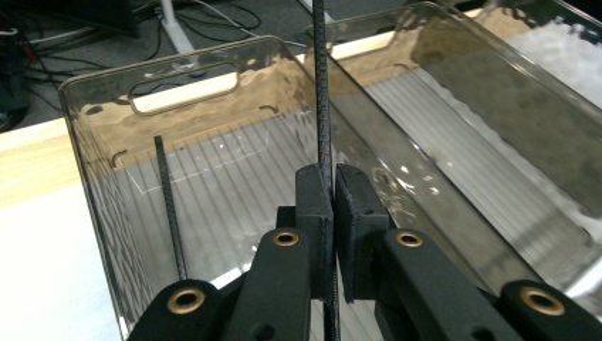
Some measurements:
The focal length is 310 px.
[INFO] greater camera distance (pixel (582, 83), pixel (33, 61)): Pixel (33, 61)
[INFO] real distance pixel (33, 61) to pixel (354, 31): 152 cm
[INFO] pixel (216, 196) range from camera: 24 cm
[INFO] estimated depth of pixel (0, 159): 24 cm
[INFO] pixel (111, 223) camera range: 16 cm
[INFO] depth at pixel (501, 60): 28 cm
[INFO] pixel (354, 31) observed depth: 29 cm
